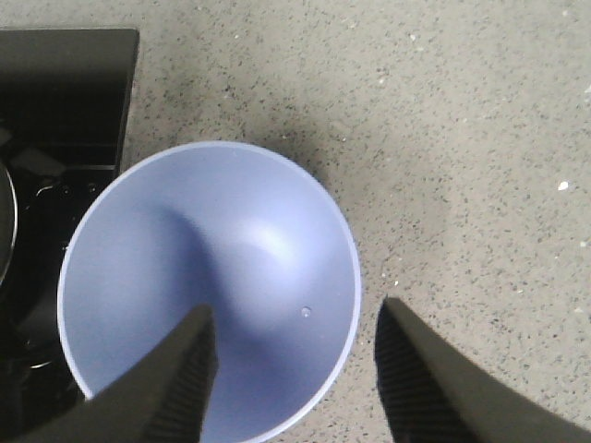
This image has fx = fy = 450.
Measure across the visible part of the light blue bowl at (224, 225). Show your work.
Real span ≈ 14.7 cm
Edges: (75, 234), (352, 341)
Span in the image = √((352 − 75)² + (341 − 234)²) = 297 px
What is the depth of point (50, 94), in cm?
33.7
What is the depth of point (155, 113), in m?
0.329
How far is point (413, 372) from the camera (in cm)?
8.8
